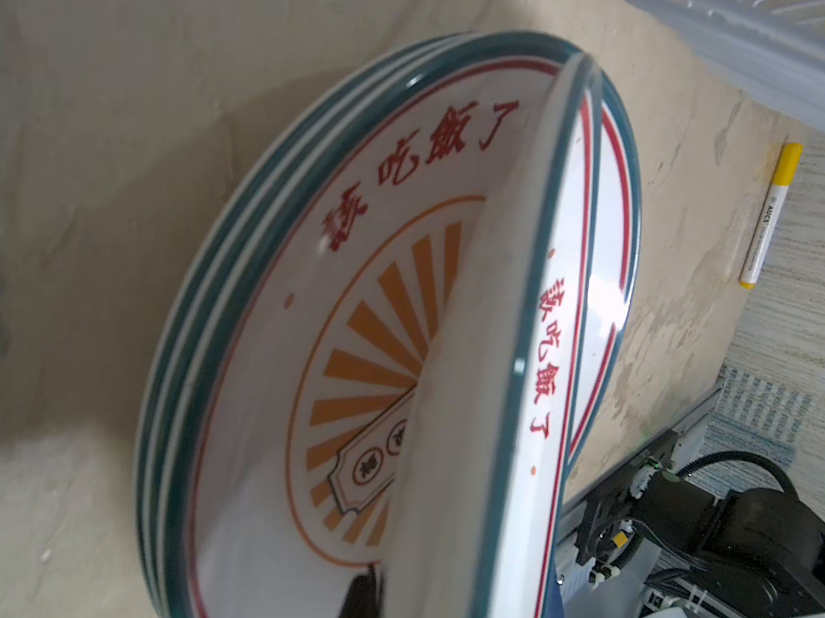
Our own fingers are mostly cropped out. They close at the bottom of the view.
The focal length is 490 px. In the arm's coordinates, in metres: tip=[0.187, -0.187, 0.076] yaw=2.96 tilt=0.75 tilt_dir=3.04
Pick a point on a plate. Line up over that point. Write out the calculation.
Plate: at (309, 465)
Spot straight below the gripper: (284, 499)
Gap right in the picture ≈ 0.008 m
Gap up in the picture ≈ 0.005 m
Picture right, in the arm's axes = (cos(yaw), sin(yaw)) = (cos(2.96), sin(2.96)) = (-0.984, 0.181)
Picture up, in the arm's axes = (-sin(yaw), cos(yaw)) = (-0.181, -0.984)
Move = gap right · picture right + gap up · picture up = 0.008 · (-0.984, 0.181) + 0.005 · (-0.181, -0.984) = (-0.009, -0.003) m
Goal = tip + move = (0.187, -0.187) + (-0.009, -0.003) = (0.178, -0.190) m
Length of the move = √((-0.009)² + (-0.003)²) = 0.009 m
Lined up to begin with (within 0.02 m)? 0.009 < 0.02, so yes
